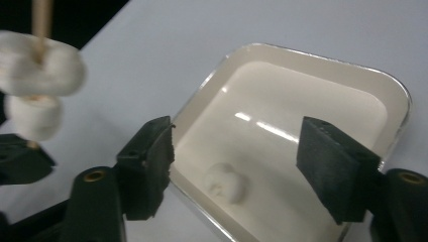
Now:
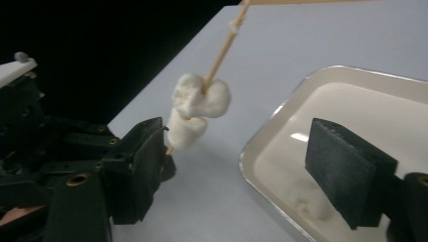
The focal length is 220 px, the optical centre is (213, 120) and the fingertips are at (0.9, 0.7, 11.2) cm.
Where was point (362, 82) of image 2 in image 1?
[279, 60]
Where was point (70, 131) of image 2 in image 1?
out of view
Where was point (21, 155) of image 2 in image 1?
out of view
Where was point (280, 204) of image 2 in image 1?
[199, 197]
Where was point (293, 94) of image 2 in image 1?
[213, 74]
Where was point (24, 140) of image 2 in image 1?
out of view
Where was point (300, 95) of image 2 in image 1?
[221, 75]
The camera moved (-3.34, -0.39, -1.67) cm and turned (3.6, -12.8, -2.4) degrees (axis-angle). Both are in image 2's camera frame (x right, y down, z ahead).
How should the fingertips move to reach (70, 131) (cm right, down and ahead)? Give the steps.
Match in image 1: out of view, so can't triangulate
Depth ≈ 18.1 cm
Right of the camera = (x - centre x) * depth / focal length = (70 - 213) * 18.1 / 220 = -11.8 cm
Down from the camera = (y - centre y) * depth / focal length = (131 - 120) * 18.1 / 220 = 0.9 cm
Offset = (right, down, depth) - fingertips = (-11.8, 0.9, 18.1) - (0.9, 0.7, 11.2) = (-12.7, 0.2, 6.9) cm
Between the fingers? no
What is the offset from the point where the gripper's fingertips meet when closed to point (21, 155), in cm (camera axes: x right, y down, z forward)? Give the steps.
Match in image 1: out of view, so can't triangulate
Depth ≈ 14.8 cm
Right of the camera = (x - centre x) * depth / focal length = (21 - 213) * 14.8 / 220 = -12.9 cm
Down from the camera = (y - centre y) * depth / focal length = (155 - 120) * 14.8 / 220 = 2.4 cm
Offset = (right, down, depth) - fingertips = (-12.9, 2.4, 14.8) - (0.9, 0.7, 11.2) = (-13.8, 1.7, 3.6) cm
Between the fingers? no
